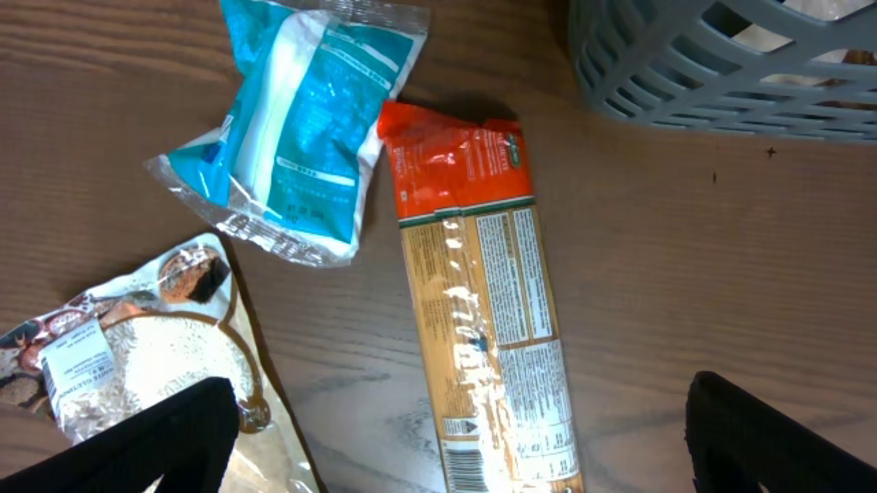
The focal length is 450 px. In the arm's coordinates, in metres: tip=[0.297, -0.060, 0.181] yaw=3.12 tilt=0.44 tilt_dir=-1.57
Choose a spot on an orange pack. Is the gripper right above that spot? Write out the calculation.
Orange pack: pixel (485, 314)
Where the gripper would land: (442, 301)
Gap right in the picture ≈ 0.024 m
Gap up in the picture ≈ -0.006 m
Picture right, in the arm's axes = (cos(yaw), sin(yaw)) = (cos(3.12), sin(3.12)) = (-1.000, 0.022)
Picture up, in the arm's axes = (-sin(yaw), cos(yaw)) = (-0.022, -1.000)
Move = gap right * picture right + gap up * picture up = 0.024 * (-1.000, 0.022) + (-0.006) * (-0.022, -1.000) = (-0.024, 0.007) m
New position = tip + move = (0.297, -0.060) + (-0.024, 0.007) = (0.273, -0.053) m
Distance to move = sqrt((-0.024)^2 + 0.007^2) = 0.025 m
Lined up (within 0.02 m)? 0.025 >= 0.02, so no
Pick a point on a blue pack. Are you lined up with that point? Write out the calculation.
Blue pack: pixel (272, 175)
Where the gripper would land: (442, 301)
Gap right in the picture ≈ -0.089 m
Gap up in the picture ≈ 0.067 m
Picture right, in the arm's axes = (cos(yaw), sin(yaw)) = (cos(3.12), sin(3.12)) = (-1.000, 0.022)
Picture up, in the arm's axes = (-sin(yaw), cos(yaw)) = (-0.022, -1.000)
Move = gap right * picture right + gap up * picture up = -0.089 * (-1.000, 0.022) + 0.067 * (-0.022, -1.000) = (0.088, -0.069) m
New position = tip + move = (0.297, -0.060) + (0.088, -0.069) = (0.385, -0.129) m
Distance to move = sqrt(0.088^2 + (-0.069)^2) = 0.112 m
Lined up (within 0.02 m)? 0.112 >= 0.02, so no
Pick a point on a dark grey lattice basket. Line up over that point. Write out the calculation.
Dark grey lattice basket: pixel (672, 76)
Where the gripper would land: (442, 301)
Gap right in the picture ≈ 0.084 m
Gap up in the picture ≈ 0.098 m
Picture right, in the arm's axes = (cos(yaw), sin(yaw)) = (cos(3.12), sin(3.12)) = (-1.000, 0.022)
Picture up, in the arm's axes = (-sin(yaw), cos(yaw)) = (-0.022, -1.000)
Move = gap right * picture right + gap up * picture up = 0.084 * (-1.000, 0.022) + 0.098 * (-0.022, -1.000) = (-0.086, -0.096) m
New position = tip + move = (0.297, -0.060) + (-0.086, -0.096) = (0.211, -0.156) m
Distance to move = sqrt((-0.086)^2 + (-0.096)^2) = 0.129 m
Lined up before moving (within 0.02 m)? 0.129 >= 0.02, so no
